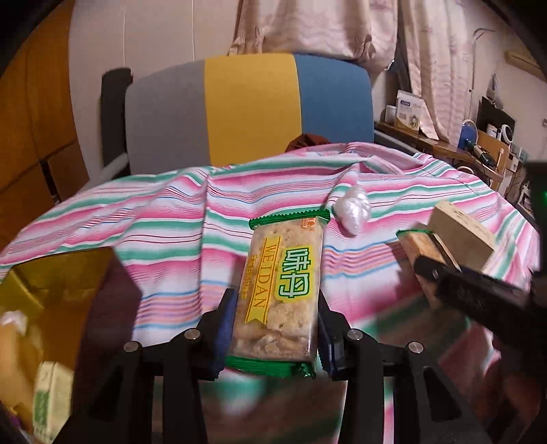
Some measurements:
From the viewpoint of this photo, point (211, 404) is 0.09 m away.
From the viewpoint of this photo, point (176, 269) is 0.18 m away.
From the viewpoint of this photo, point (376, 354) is 0.06 m away.
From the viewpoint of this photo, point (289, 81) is 0.67 m away.
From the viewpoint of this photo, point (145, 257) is 0.19 m away.
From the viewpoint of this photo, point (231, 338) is 0.10 m away.
